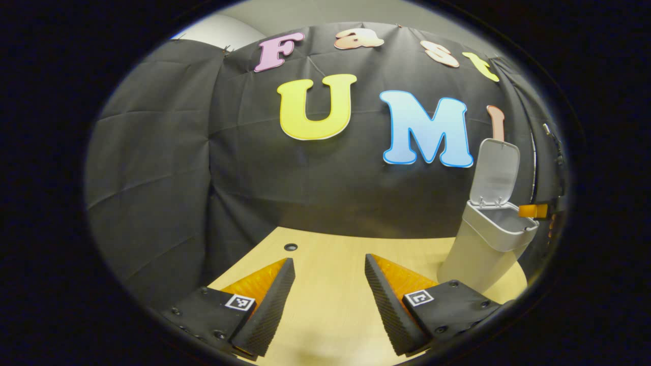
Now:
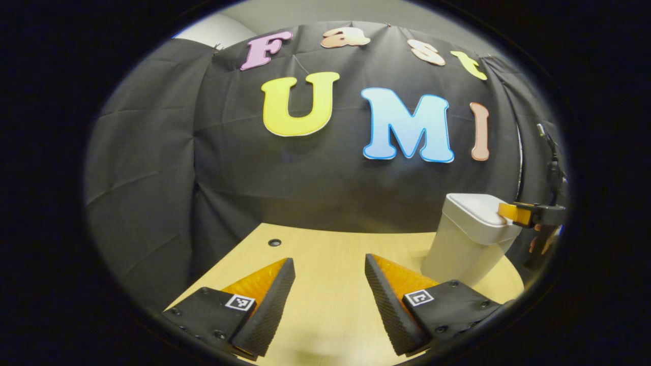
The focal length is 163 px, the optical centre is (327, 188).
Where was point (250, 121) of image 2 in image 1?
[267, 124]
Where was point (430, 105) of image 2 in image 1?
[449, 108]
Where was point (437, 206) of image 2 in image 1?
[457, 211]
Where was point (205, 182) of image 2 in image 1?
[220, 185]
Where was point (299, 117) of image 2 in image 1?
[317, 120]
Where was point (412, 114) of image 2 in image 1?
[431, 117]
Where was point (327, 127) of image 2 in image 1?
[345, 131]
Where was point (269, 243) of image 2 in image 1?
[285, 247]
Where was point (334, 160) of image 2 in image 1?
[353, 165]
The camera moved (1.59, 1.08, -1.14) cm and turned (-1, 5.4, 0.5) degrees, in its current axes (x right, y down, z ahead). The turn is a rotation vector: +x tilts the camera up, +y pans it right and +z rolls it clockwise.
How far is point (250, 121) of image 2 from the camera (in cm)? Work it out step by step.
Same point in image 1: (267, 124)
Lens distortion: too large to triangulate
Depth ≈ 64.1 cm
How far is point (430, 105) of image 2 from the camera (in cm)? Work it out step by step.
Same point in image 1: (449, 108)
Lens distortion: too large to triangulate
Depth ≈ 51.1 cm
